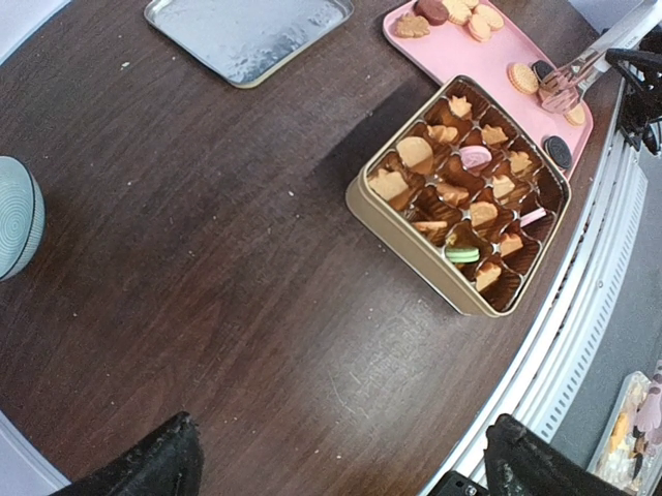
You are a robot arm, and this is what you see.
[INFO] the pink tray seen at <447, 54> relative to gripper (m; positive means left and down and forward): [-0.13, -0.17, +0.38]
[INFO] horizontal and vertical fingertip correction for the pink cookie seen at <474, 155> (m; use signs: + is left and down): [-0.13, -0.05]
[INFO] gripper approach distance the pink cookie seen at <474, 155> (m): 0.26
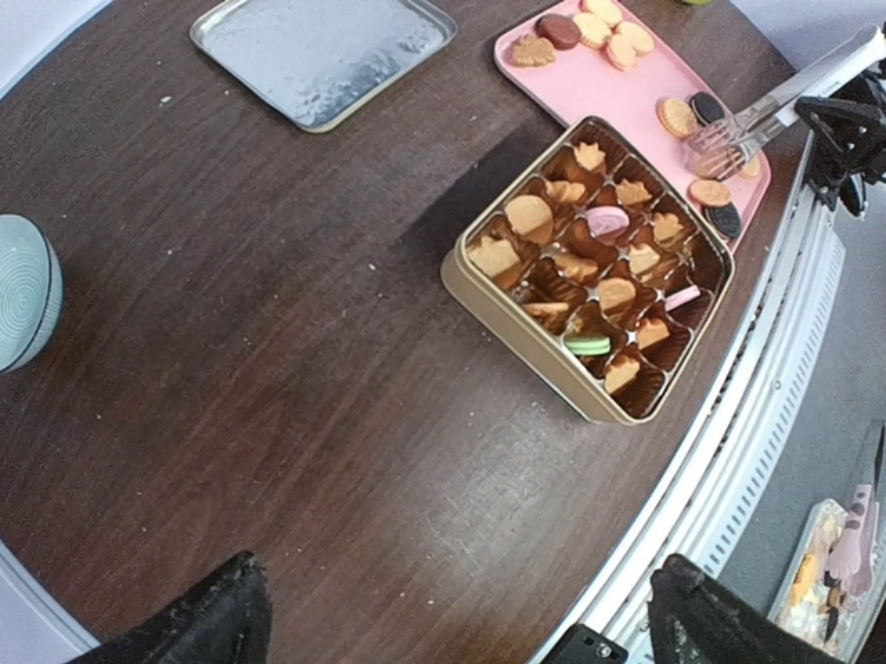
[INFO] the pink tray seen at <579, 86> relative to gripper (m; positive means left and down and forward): [-0.11, -0.15, +0.40]
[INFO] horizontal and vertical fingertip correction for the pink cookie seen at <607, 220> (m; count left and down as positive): [-0.11, -0.04]
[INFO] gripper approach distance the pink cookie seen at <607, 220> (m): 0.28
